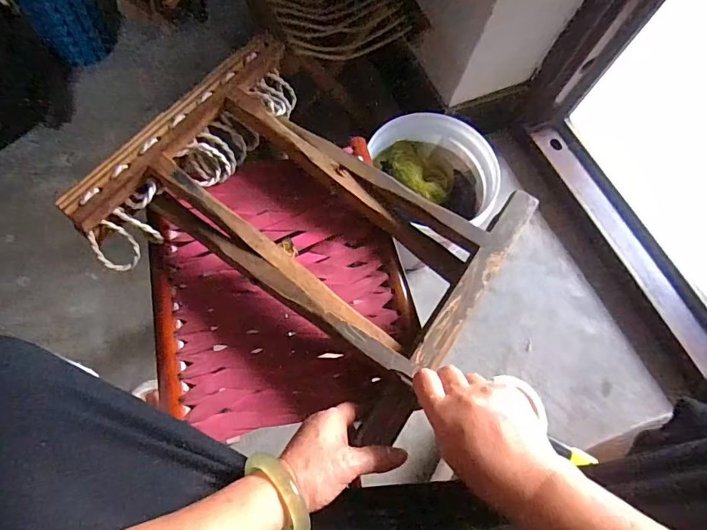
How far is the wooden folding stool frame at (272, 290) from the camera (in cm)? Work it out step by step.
Edges: (62, 194), (412, 408)
Physical size ≈ 44.2 cm
Size in pixels = √((412 - 62)² + (408 - 194)²) = 410 px
Focal length ≈ 450 px
Distance = focal length × physical size / size in pixels = 450 × 44.2 / 410 = 48.5 cm
